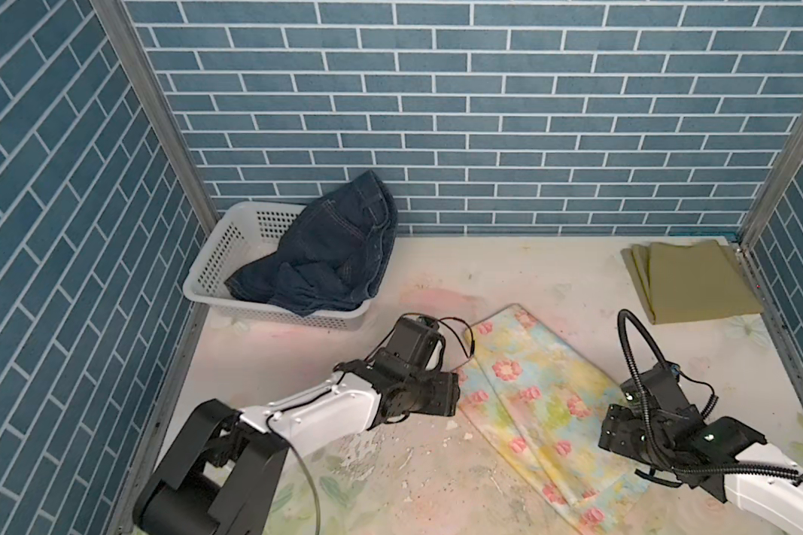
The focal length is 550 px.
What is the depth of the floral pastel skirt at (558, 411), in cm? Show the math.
True span ≈ 41.5 cm
Edge pixels: (479, 320), (637, 502)
Apparent span = √((637 − 479)² + (502 − 320)²) = 241 px
Distance from the camera = focal length × true span ÷ apparent span = 550 × 41.5 ÷ 241 = 94.7 cm
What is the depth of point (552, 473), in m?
0.880
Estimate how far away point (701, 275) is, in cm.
115.2
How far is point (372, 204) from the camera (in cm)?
110.9
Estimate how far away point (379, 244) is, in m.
1.046
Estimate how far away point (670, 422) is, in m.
0.653
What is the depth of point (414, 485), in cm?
88.9
